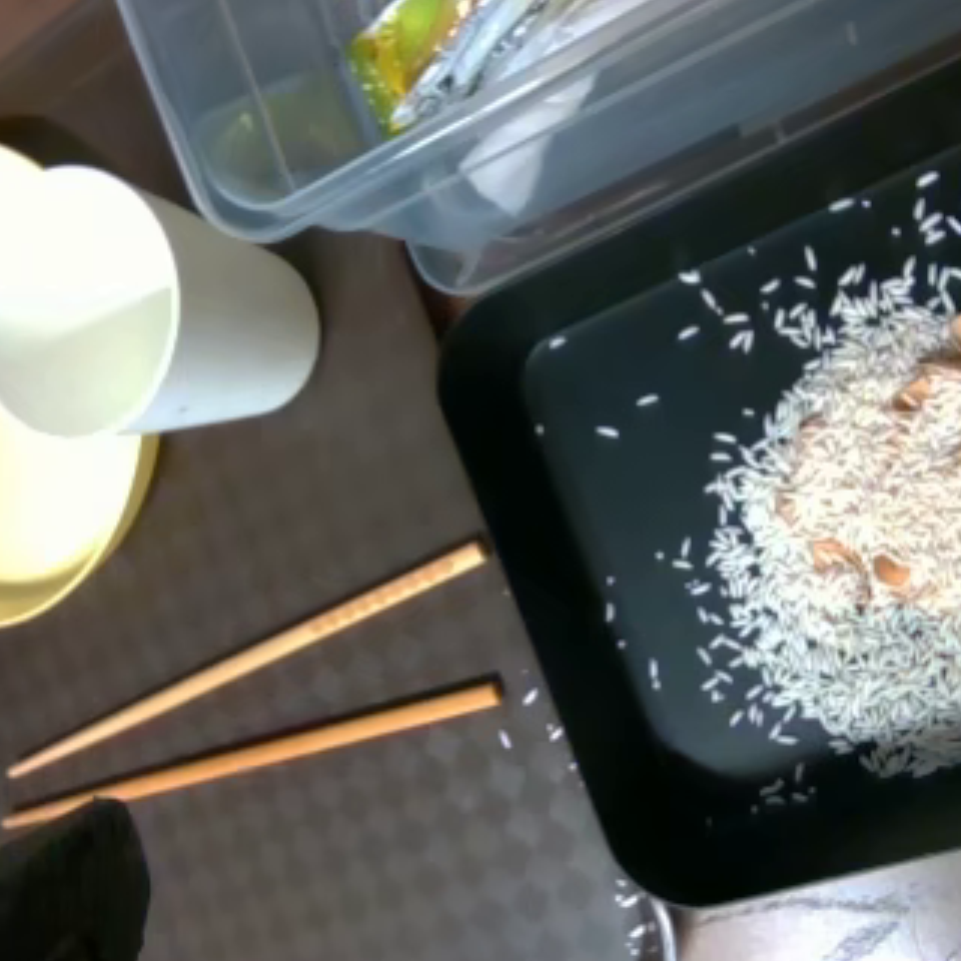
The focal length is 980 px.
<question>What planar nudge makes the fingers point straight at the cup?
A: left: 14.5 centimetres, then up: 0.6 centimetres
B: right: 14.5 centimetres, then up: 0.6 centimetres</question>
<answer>A</answer>
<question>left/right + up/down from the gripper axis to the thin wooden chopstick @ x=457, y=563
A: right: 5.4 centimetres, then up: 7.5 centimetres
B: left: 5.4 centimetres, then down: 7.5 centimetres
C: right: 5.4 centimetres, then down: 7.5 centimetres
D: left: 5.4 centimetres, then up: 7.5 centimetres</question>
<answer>B</answer>
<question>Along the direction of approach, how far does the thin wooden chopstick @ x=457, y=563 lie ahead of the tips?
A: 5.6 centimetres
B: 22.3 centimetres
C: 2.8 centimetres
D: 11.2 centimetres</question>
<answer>B</answer>
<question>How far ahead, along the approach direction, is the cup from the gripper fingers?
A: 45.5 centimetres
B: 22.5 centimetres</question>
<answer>B</answer>
